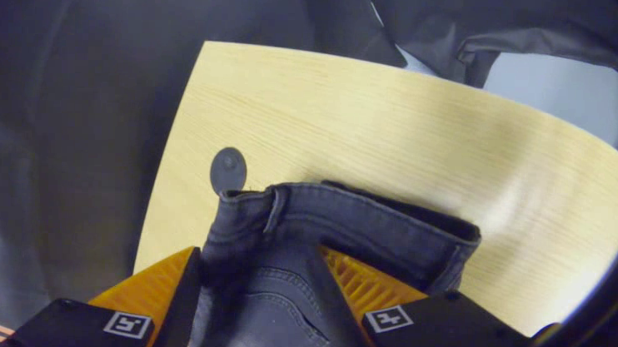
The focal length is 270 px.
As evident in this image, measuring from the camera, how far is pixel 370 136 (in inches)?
8.44

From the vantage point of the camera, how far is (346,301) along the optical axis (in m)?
0.095

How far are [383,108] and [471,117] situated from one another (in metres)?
0.074

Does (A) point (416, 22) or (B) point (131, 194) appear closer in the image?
(B) point (131, 194)

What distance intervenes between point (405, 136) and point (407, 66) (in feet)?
2.795

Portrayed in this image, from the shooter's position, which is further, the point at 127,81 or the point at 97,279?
the point at 97,279

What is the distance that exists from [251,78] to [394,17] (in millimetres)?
592

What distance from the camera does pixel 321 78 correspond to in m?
0.236

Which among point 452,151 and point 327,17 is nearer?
point 452,151

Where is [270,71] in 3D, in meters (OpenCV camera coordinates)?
(-0.038, -0.123, 0.264)

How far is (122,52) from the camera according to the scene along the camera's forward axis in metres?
0.238

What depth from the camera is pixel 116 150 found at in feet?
0.947

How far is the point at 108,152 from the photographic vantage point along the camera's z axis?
11.06 inches

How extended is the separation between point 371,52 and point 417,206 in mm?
680

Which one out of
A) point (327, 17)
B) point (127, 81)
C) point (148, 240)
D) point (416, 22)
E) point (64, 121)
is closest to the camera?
point (64, 121)

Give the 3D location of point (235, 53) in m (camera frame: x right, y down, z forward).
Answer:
(-0.085, -0.166, 0.289)

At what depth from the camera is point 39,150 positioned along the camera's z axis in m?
0.188

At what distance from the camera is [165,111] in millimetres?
331

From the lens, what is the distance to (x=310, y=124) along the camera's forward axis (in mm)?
242

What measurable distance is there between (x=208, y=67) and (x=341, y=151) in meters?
0.225

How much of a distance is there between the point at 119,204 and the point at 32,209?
0.140 metres

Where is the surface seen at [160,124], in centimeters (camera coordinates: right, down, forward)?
(-21.0, -7.6, 33.3)

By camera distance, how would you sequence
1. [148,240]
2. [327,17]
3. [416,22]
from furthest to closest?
[416,22] > [327,17] > [148,240]
